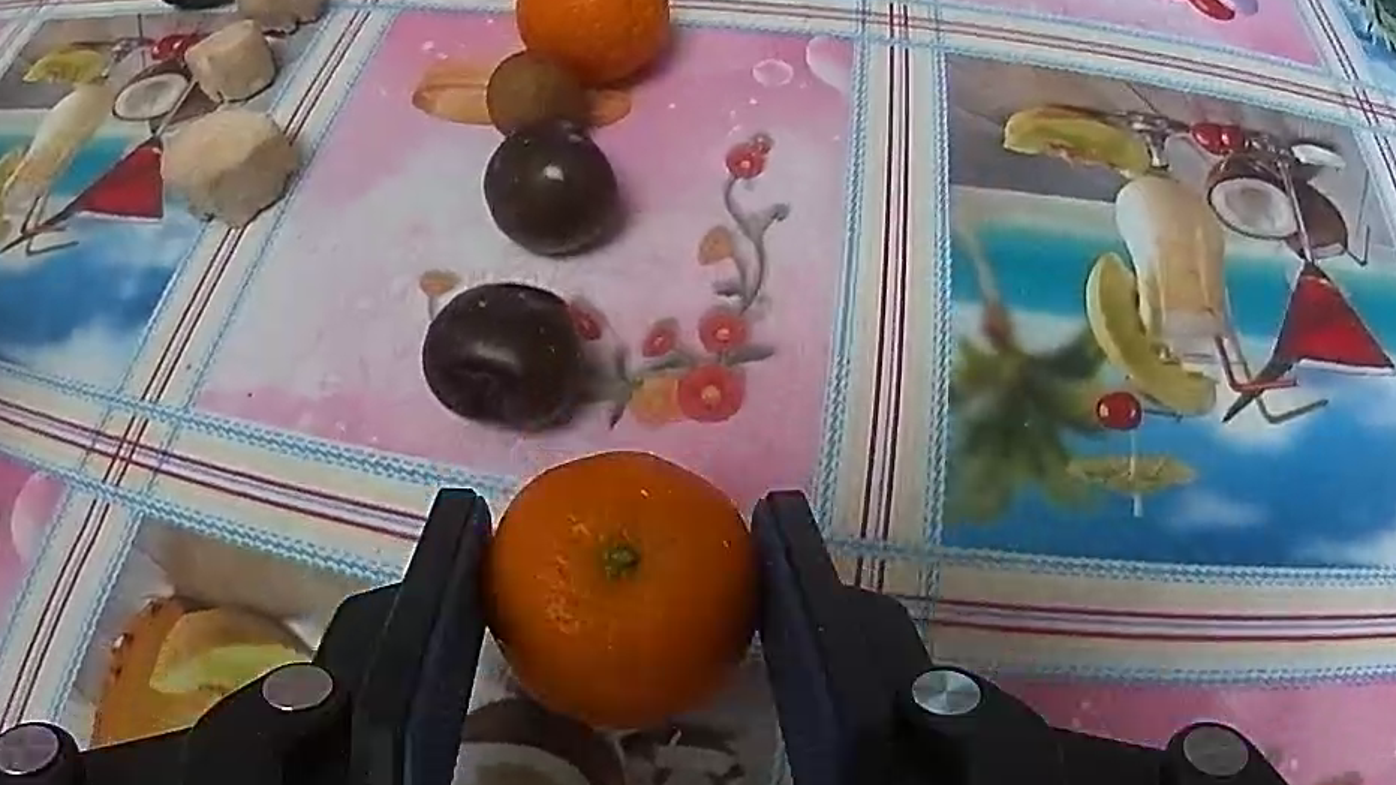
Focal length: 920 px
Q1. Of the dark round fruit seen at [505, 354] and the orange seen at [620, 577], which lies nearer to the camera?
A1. orange

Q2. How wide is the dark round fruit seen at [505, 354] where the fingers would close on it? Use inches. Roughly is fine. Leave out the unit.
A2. 1

